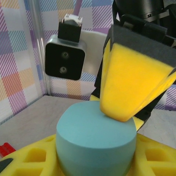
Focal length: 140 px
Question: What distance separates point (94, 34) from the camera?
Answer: Roughly 6.0 inches

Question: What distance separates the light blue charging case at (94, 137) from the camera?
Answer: Roughly 2.4 inches

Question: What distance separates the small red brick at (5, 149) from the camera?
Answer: Roughly 16.8 inches

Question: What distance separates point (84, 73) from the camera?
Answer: Roughly 30.3 inches

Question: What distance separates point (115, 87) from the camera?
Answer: Roughly 2.8 inches

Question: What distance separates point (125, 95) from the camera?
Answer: Roughly 2.7 inches

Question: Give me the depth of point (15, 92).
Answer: Roughly 26.5 inches

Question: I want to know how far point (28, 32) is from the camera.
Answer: Roughly 28.2 inches

